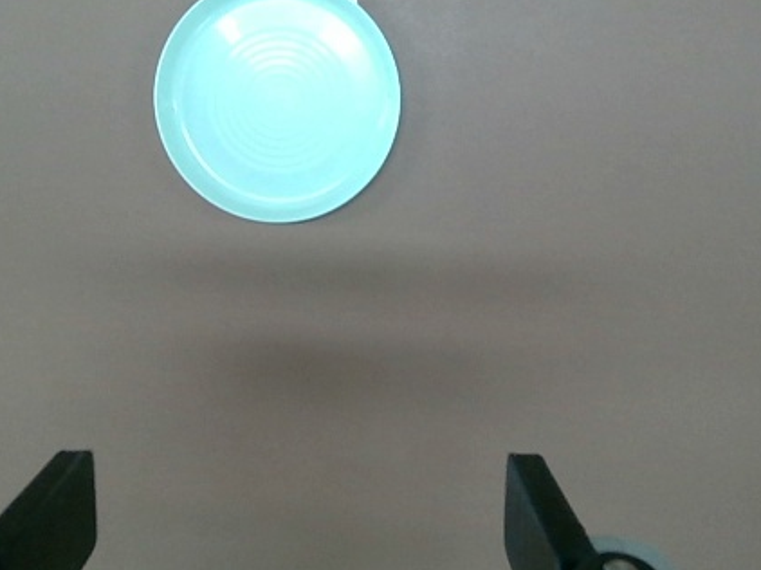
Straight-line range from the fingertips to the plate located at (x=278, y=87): 402 mm.
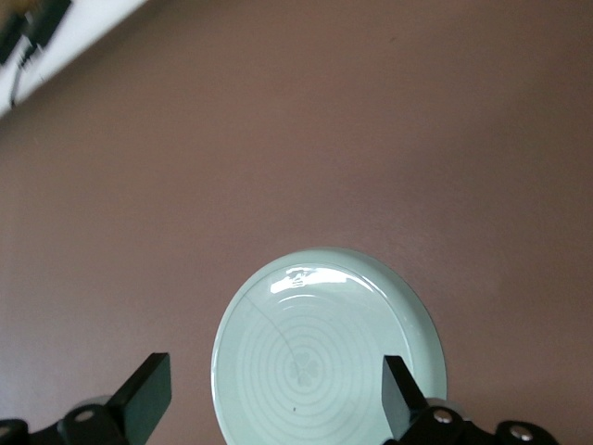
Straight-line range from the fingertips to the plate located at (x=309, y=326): 89 mm.
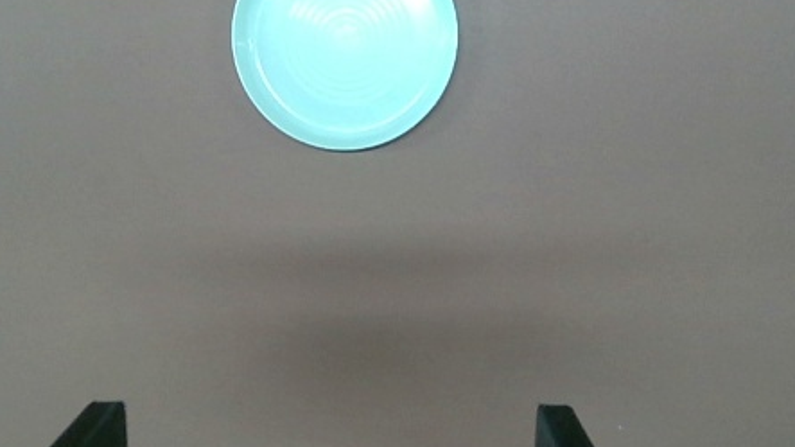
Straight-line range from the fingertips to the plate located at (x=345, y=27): 445 mm.
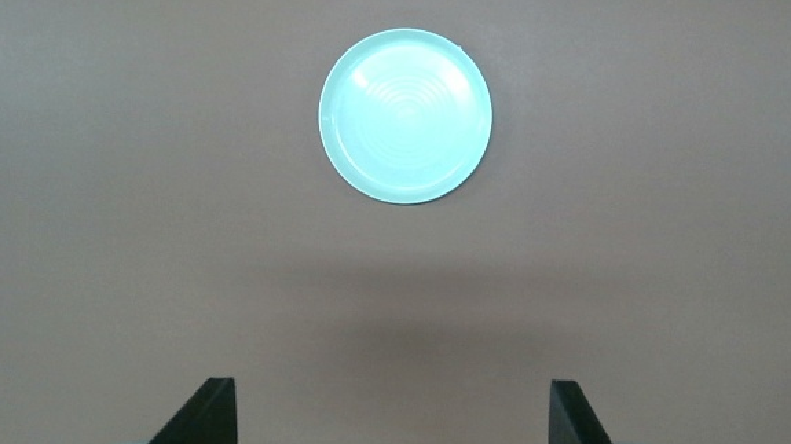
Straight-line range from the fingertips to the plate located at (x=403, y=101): 441 mm.
